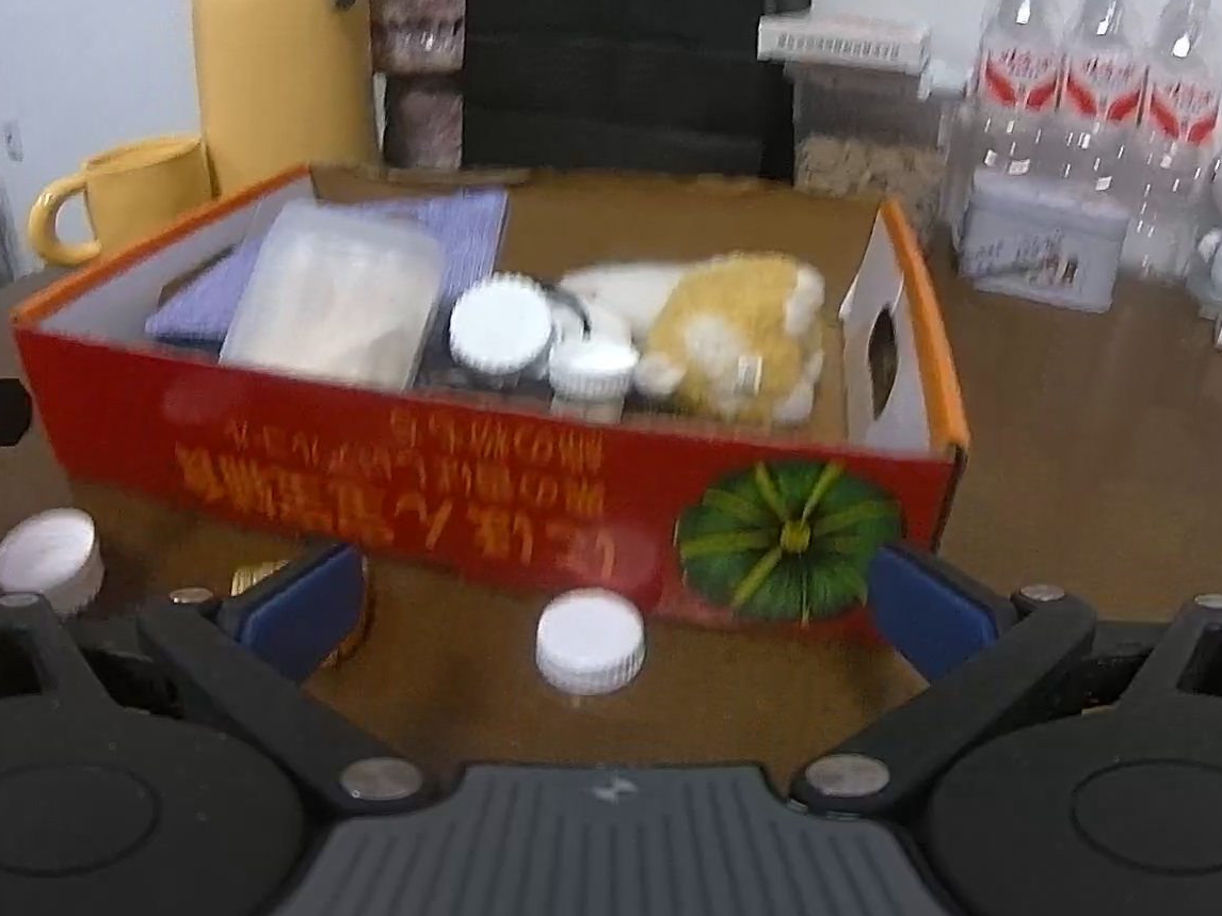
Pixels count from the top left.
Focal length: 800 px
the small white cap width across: 1.2 inches
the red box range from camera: 8.2 inches
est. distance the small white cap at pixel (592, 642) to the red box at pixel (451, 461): 2.4 inches
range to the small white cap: 8.0 inches
